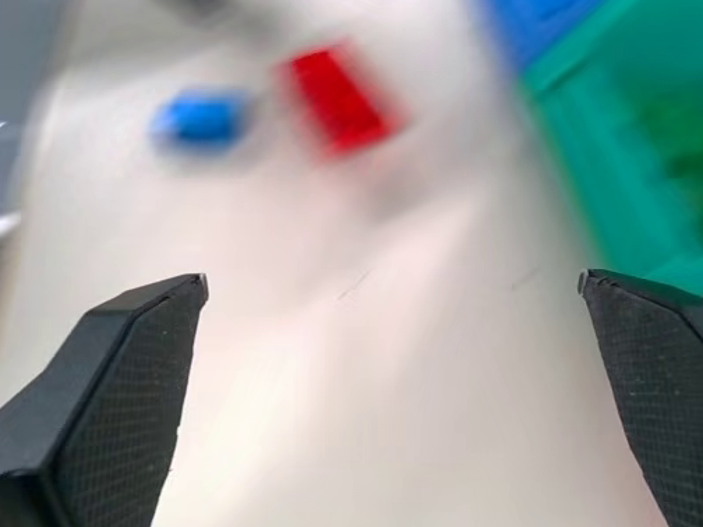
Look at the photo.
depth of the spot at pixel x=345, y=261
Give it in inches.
It's 8.9 inches away.

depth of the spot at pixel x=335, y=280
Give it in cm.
The camera is 22.1 centimetres from the spot at pixel x=335, y=280.

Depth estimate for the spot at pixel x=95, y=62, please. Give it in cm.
Around 29.9 centimetres.

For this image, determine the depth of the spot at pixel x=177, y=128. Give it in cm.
The depth is 23.7 centimetres.

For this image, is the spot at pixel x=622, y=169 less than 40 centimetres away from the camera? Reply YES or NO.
YES

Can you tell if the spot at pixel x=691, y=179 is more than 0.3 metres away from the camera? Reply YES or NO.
NO

